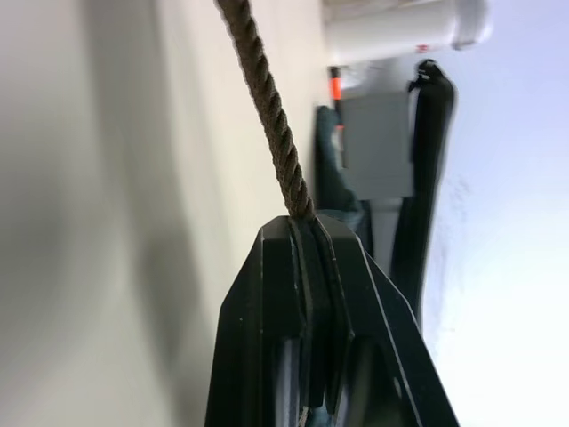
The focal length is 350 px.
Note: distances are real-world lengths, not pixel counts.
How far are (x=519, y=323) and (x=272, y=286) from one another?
103.7 cm

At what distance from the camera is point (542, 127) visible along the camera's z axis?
0.771m

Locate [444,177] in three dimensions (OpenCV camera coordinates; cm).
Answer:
(36.8, -8.1, 79.6)

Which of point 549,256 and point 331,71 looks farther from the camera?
point 549,256

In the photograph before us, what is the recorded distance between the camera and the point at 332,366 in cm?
6.1

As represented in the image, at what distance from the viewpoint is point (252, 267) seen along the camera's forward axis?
0.068 m

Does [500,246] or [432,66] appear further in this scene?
[500,246]

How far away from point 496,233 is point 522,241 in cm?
6.1

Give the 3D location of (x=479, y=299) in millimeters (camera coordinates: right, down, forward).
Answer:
(492, 217, 870)

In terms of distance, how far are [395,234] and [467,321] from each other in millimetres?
367

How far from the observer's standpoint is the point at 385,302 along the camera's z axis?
0.201 ft

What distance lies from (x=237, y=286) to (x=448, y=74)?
2.643 feet

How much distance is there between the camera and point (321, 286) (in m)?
0.065

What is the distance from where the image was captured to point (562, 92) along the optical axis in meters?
0.760

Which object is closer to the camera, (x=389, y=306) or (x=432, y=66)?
(x=389, y=306)

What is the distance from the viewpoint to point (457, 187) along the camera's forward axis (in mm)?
799

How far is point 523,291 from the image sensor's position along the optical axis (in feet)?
2.750
